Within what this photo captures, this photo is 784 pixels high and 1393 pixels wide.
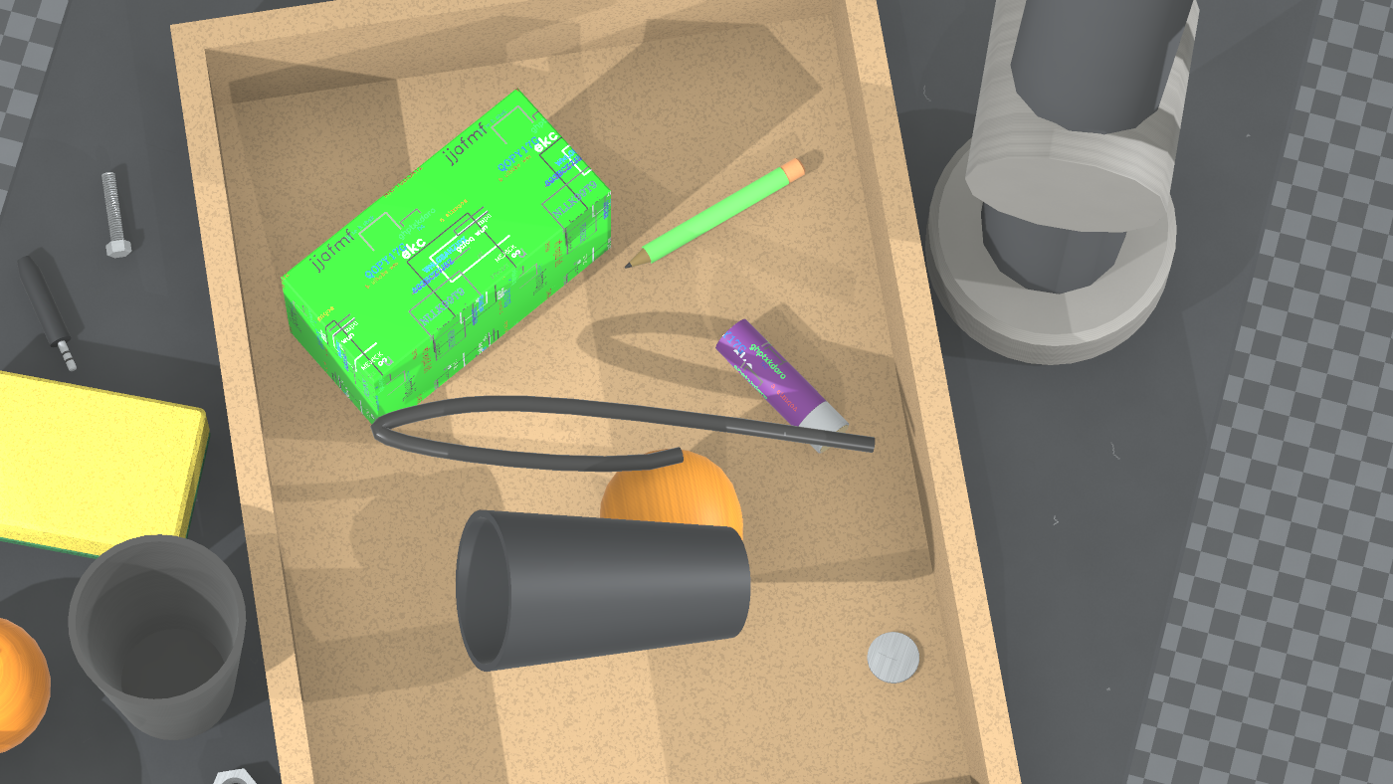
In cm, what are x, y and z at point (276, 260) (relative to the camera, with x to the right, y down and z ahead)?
(-18.3, -5.7, 254.7)

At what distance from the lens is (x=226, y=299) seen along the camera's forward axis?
246.6 cm

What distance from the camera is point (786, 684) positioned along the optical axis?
2494 millimetres

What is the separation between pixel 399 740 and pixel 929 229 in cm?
31.7

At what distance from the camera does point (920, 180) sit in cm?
256.5

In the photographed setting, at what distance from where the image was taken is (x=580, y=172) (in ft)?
8.135

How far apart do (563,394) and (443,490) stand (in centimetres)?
6.7

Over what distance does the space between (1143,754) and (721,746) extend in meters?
0.708

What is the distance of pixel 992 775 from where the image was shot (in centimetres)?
241.0

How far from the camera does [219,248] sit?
2473 millimetres

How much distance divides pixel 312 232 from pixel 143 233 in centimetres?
7.4

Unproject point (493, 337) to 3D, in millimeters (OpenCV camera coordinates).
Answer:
(-88, -23, 2530)

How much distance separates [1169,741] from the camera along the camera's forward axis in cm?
315.7

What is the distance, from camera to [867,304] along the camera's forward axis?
254.5 cm

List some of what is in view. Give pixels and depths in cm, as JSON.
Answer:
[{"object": "box", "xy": [449, 259], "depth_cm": 246.7}]
